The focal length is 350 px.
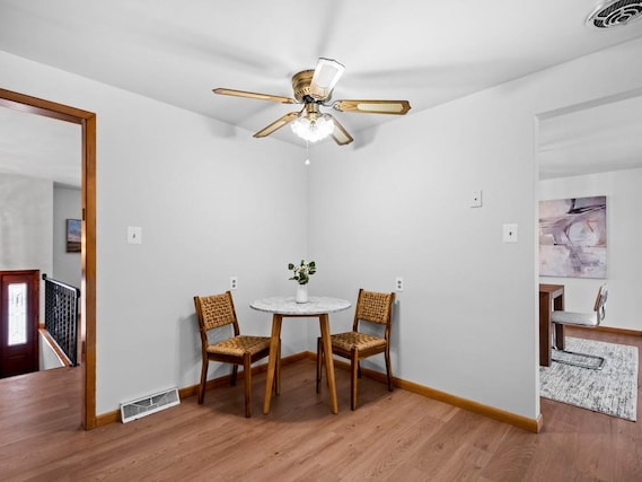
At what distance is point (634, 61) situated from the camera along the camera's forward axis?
1867 mm

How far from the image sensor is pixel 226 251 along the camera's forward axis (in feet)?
10.3

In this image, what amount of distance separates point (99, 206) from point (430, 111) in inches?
101

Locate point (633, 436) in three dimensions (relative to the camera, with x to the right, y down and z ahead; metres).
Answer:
(1.98, 1.23, 2.15)

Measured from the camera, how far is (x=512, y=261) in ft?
7.68

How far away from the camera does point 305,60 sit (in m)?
2.06

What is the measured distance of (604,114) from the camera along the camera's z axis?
2895 mm

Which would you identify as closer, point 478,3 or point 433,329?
point 478,3

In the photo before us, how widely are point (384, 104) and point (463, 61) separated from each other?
24.1 inches

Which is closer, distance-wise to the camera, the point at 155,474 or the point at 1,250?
the point at 155,474

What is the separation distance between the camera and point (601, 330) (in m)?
4.98

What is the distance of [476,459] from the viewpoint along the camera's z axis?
1.96 m

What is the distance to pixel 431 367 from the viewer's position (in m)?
2.78

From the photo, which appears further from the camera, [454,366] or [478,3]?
[454,366]

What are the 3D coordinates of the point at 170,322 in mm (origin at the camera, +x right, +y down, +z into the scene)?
(-1178, 639, 2753)

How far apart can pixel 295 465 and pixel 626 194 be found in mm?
5597

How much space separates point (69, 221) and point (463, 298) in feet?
20.8

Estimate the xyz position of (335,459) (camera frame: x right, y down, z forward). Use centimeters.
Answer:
(9, 125, 198)

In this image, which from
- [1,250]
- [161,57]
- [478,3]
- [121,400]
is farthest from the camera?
[1,250]

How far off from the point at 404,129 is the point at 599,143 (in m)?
2.38

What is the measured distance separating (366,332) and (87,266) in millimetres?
2265

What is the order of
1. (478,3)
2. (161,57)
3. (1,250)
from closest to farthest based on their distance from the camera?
(478,3)
(161,57)
(1,250)

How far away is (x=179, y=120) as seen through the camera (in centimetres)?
283
